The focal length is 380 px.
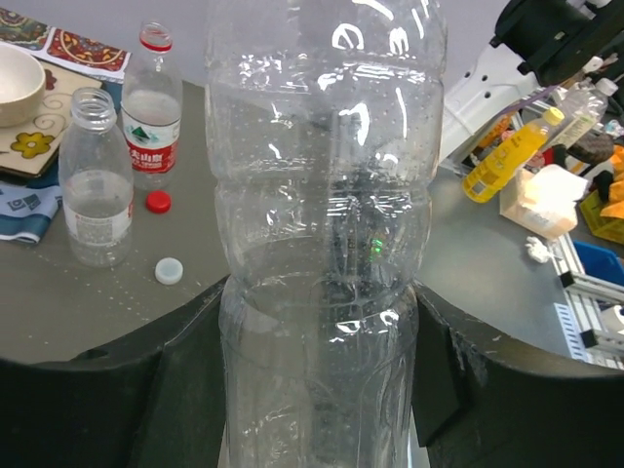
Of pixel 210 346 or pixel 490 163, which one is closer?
pixel 210 346

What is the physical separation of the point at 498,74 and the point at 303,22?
0.408 meters

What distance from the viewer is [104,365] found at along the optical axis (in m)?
0.065

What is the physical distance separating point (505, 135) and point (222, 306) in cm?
90.2

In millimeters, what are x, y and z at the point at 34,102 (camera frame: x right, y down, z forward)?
(-360, -168, 480)

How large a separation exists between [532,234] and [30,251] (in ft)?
2.865

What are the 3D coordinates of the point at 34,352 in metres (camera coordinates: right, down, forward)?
(-0.286, 0.119, 0.381)

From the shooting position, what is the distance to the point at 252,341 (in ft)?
0.317

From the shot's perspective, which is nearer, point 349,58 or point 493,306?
point 349,58

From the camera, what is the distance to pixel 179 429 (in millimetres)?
84

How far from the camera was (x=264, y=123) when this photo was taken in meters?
0.086

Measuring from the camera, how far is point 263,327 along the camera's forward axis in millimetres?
95

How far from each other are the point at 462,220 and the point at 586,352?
31.3cm

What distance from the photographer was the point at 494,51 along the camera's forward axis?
415 mm

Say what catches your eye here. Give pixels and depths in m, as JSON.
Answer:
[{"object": "white bowl", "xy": [18, 83], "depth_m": 0.493}]

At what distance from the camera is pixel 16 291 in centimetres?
40.5

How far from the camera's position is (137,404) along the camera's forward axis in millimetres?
66

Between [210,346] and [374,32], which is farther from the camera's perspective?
[210,346]
